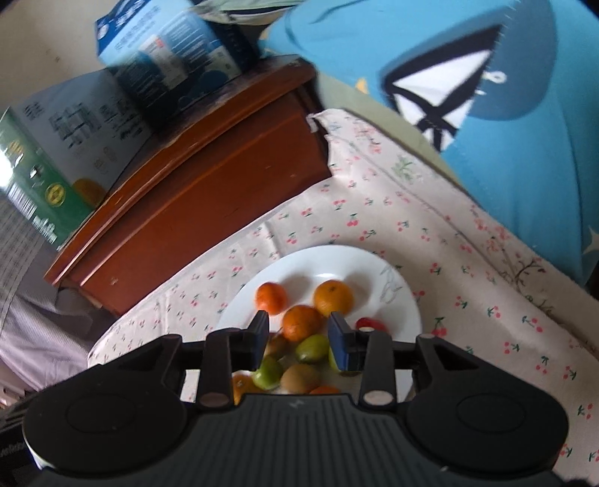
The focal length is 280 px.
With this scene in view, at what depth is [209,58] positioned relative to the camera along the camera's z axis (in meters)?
0.38

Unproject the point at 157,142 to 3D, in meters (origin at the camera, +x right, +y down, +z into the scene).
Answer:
(-0.202, -0.161, 0.349)

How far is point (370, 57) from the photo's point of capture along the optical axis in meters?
0.15

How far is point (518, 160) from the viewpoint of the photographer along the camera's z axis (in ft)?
0.29

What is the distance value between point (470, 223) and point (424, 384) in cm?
12.9

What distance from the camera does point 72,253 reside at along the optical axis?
29.7 cm

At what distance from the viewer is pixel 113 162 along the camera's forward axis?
1.145ft

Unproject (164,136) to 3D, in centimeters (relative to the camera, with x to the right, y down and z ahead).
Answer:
(-18.7, -16.5, 34.1)

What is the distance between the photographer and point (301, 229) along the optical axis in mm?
339

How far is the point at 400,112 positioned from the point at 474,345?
17.3 centimetres

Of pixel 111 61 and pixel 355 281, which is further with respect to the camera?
pixel 111 61

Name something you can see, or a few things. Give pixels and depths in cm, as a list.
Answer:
- plate [374,270]: 24.0 cm
- orange [301,322]: 22.5 cm
- cloth [449,232]: 19.1 cm

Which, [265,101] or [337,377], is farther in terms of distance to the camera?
[265,101]

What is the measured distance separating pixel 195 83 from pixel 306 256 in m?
0.39

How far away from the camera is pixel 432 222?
8.33 inches

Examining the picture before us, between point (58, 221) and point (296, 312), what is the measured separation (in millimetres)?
333

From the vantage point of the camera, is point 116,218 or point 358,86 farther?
point 116,218

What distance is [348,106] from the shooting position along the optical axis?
237 mm
